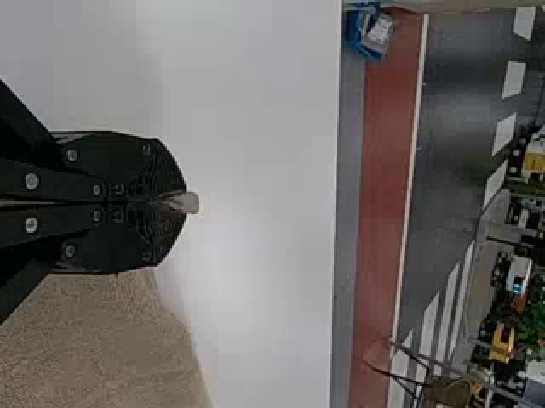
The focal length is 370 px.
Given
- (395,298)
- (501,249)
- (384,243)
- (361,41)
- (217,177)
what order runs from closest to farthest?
(217,177) < (361,41) < (384,243) < (395,298) < (501,249)

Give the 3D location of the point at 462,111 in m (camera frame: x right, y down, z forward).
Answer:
(2.070, -1.013, 3.826)

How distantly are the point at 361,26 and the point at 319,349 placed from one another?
169.3 cm

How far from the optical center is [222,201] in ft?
1.054

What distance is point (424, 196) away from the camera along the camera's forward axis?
132.75 inches

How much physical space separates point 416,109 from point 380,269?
1.291 metres

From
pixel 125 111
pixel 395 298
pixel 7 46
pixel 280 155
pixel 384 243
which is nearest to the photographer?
pixel 7 46

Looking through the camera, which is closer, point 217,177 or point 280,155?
point 217,177

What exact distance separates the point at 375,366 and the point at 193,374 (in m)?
3.411

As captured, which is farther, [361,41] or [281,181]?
[361,41]

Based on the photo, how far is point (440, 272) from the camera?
4.469 meters

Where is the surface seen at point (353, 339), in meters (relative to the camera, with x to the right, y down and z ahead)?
(0.614, 1.024, 2.738)

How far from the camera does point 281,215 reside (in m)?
0.388

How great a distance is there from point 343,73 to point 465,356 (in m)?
7.536

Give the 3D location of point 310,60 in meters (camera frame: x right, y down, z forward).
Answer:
(0.039, -0.146, 0.370)

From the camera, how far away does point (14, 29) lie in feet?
0.633

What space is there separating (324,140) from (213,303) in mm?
213

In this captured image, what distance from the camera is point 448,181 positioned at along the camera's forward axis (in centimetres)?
394.8

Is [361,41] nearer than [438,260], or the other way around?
[361,41]

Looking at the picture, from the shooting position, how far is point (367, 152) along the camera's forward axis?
2284 millimetres

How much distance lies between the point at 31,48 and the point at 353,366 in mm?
3116

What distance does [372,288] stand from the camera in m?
2.829

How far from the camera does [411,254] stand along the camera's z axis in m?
3.420
